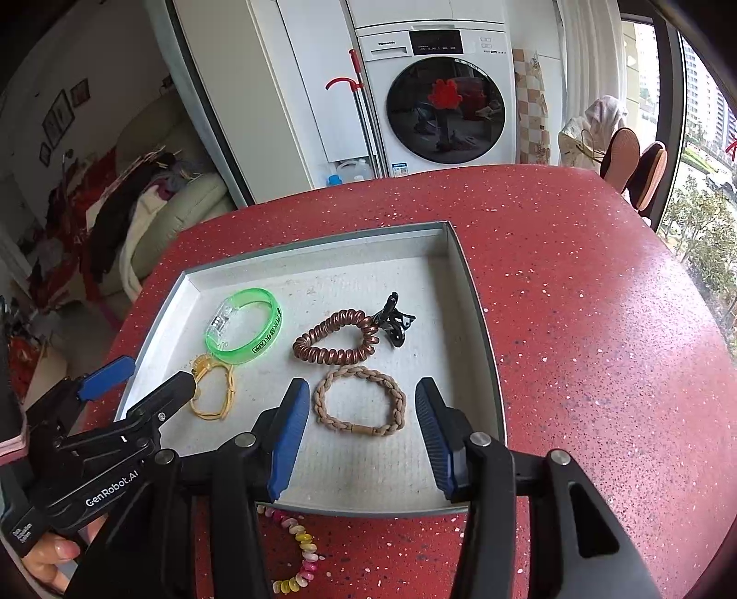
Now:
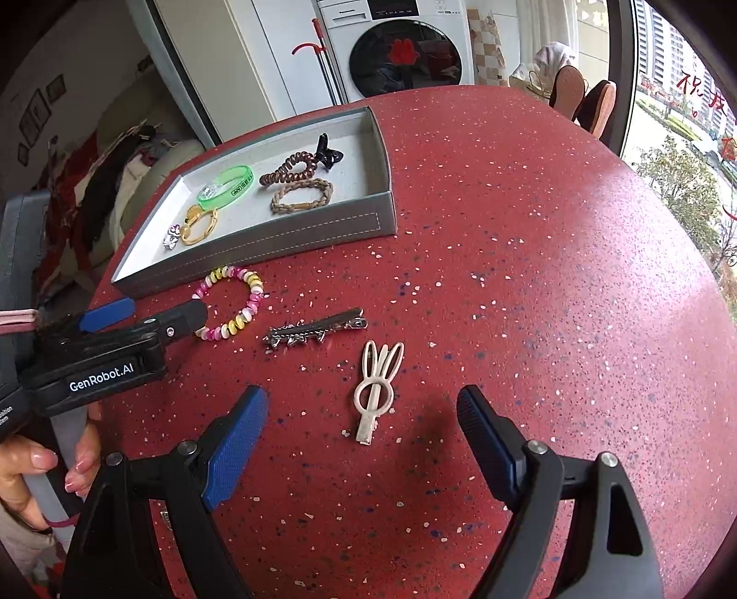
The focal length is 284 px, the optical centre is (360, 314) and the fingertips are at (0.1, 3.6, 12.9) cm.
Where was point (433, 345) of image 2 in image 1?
out of view
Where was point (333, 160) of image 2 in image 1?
[403, 329]
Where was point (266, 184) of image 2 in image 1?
[302, 356]
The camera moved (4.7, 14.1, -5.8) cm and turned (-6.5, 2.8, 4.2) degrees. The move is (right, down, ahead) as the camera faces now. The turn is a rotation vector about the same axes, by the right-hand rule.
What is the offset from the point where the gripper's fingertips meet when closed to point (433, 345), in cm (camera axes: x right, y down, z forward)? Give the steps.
Same point in image 1: out of view, so can't triangulate
Depth by eye ≈ 14.5 cm
Right of the camera = (x − centre x) × depth ÷ focal length = (433 − 360) × 14.5 ÷ 284 = 3.7 cm
Down from the camera = (y − centre y) × depth ÷ focal length = (345 − 314) × 14.5 ÷ 284 = 1.6 cm
Offset = (right, down, depth) − fingertips = (3.7, 1.6, 14.5) − (0.1, 3.6, 12.9) = (3.6, -2.0, 1.6) cm
If I closed now, would that point be between the fingertips? no
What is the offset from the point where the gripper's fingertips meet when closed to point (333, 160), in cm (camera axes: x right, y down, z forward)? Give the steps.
Same point in image 1: (403, 329)
Lens distortion: too large to triangulate
Depth by eye ≈ 25.3 cm
Right of the camera ≈ -2.7 cm
Down from the camera ≈ -15.4 cm
Offset = (right, down, depth) − fingertips = (-2.7, -15.4, 25.3) − (0.1, 3.6, 12.9) = (-2.8, -19.0, 12.4) cm
If I closed now, would that point be between the fingertips? no
